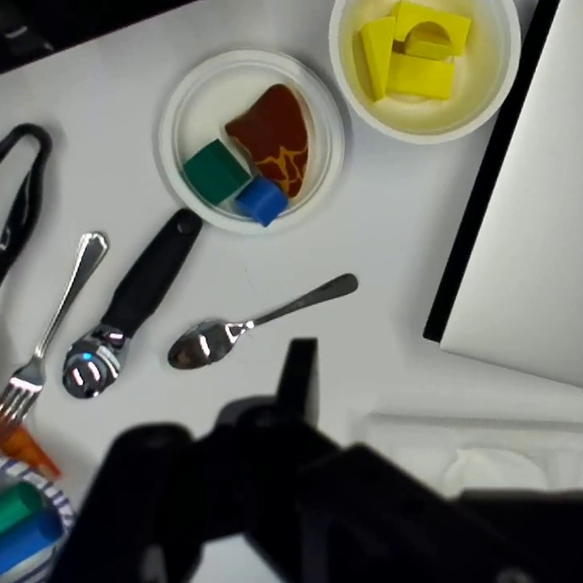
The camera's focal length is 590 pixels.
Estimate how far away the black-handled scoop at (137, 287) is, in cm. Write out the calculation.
Physical span ≈ 18.5 cm
Endpoints: (74, 396), (183, 209)
Span in the image = √((183 - 74)² + (396 - 209)²) = 216 px
Distance from the camera = focal length · physical span / span in the image = 590 · 18.5 / 216 = 50.5 cm
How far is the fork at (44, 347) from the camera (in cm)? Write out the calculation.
Physical span ≈ 19.1 cm
Endpoints: (0, 435), (102, 233)
Span in the image = √((102 - 0)² + (435 - 233)²) = 226 px
Distance from the camera = focal length · physical span / span in the image = 590 · 19.1 / 226 = 49.9 cm
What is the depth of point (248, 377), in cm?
55.0
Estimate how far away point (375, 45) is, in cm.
47.2
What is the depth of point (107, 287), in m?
0.504
